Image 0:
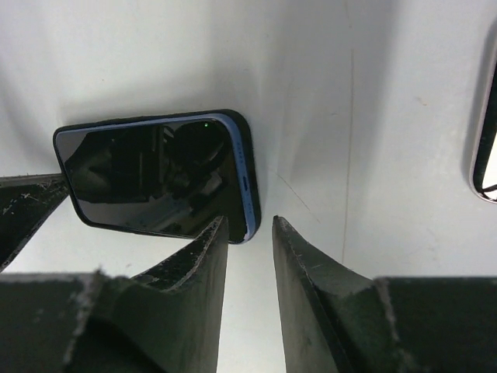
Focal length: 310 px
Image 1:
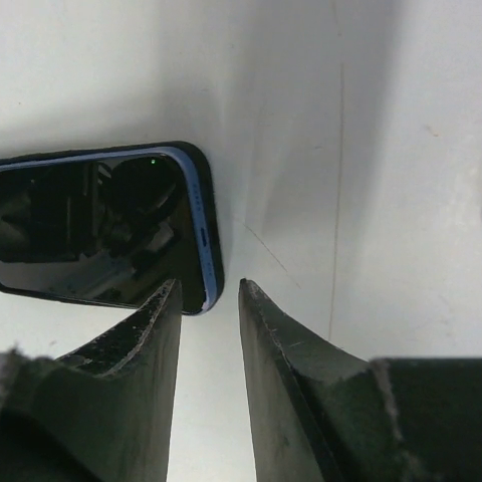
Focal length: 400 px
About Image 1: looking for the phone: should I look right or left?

left

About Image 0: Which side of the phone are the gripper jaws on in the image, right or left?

right

